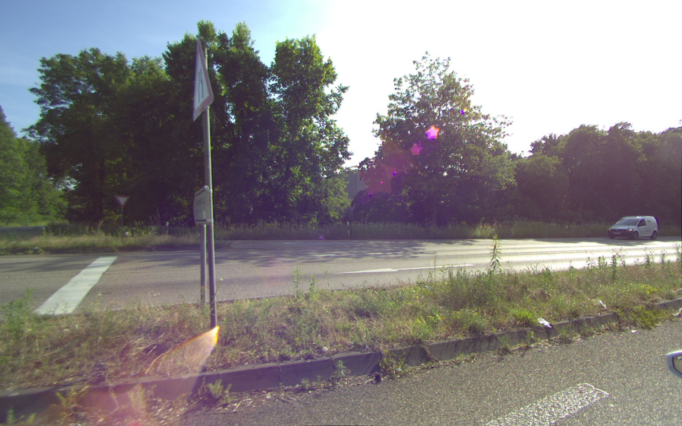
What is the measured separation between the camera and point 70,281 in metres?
6.78

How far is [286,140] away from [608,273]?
2060cm

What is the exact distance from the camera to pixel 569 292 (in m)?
6.09

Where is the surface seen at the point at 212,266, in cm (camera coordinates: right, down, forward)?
(-332, 123, 887)

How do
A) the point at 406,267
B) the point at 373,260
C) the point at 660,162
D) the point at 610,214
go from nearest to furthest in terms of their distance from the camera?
the point at 406,267 → the point at 373,260 → the point at 610,214 → the point at 660,162

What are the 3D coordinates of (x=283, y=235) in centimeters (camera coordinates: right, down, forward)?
(-355, 114, 2056)

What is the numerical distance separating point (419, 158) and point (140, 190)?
21384 millimetres

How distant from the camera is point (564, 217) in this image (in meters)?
34.9

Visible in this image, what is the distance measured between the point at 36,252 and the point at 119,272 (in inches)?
199

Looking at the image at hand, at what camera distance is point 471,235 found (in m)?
23.9

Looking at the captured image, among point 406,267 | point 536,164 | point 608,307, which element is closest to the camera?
point 608,307

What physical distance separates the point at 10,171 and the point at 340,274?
296ft

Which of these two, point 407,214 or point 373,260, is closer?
point 373,260

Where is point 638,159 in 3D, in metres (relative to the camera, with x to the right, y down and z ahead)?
(32.51, -5.90, 38.57)

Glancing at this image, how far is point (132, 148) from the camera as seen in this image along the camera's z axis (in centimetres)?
3014

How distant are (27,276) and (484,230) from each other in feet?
80.9

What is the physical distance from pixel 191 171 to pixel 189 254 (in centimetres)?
1601

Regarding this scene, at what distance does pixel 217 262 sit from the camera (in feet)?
30.9

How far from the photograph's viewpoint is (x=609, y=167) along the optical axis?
131 ft

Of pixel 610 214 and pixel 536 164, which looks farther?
pixel 610 214

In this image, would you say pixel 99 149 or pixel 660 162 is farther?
pixel 660 162

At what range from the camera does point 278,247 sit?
534 inches

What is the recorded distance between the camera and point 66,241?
1206cm
